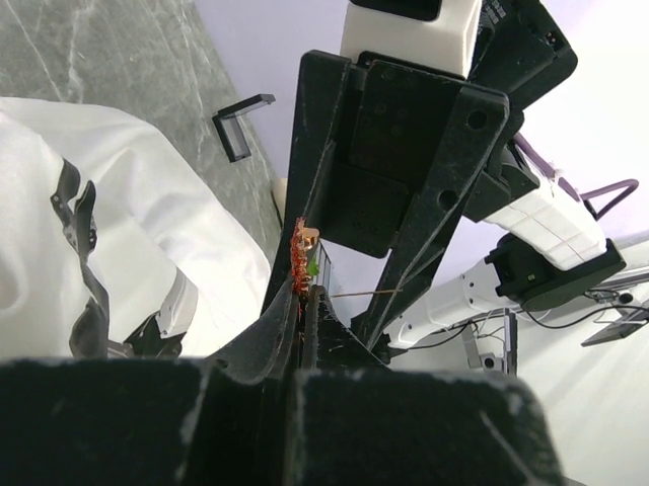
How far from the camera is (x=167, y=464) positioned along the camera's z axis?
0.031 m

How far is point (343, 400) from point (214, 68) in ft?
2.253

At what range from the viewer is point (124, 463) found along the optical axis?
0.029m

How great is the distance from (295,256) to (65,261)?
4.77 inches

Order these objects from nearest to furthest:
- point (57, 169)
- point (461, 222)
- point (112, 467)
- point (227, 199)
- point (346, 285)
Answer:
point (112, 467) → point (57, 169) → point (227, 199) → point (461, 222) → point (346, 285)

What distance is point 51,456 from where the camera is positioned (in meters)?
0.030

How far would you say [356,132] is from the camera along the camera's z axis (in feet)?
0.616

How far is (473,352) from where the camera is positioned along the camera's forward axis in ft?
3.403

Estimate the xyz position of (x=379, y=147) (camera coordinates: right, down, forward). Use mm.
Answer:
(27, -47, 188)

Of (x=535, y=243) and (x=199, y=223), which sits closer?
(x=535, y=243)

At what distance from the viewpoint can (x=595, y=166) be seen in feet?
2.490

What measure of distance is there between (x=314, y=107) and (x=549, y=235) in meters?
0.313

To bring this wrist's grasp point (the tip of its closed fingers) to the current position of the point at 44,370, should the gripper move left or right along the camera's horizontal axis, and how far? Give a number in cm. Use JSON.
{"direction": "left", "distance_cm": 1.8}

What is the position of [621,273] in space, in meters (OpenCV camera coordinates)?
(0.670, 0.064, 0.882)

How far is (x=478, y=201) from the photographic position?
28.8 cm

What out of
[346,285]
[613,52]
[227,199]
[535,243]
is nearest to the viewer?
[535,243]

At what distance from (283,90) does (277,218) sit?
0.801ft

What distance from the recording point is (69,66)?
0.331m

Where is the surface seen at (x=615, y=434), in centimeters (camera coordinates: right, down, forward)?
(101.5, 65.9, 136.6)

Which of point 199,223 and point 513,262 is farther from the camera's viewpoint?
point 513,262

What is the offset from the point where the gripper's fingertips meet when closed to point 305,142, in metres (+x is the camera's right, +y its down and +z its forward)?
(-0.002, -0.063, 0.026)

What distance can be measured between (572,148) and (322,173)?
0.754 metres

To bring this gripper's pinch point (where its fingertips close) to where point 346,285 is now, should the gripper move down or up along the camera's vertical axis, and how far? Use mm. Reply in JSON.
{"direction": "down", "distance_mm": 81}

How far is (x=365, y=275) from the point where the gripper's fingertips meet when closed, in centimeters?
83.6

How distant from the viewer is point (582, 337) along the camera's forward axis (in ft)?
3.818

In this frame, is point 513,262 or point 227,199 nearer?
point 513,262

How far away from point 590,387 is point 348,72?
1.495m
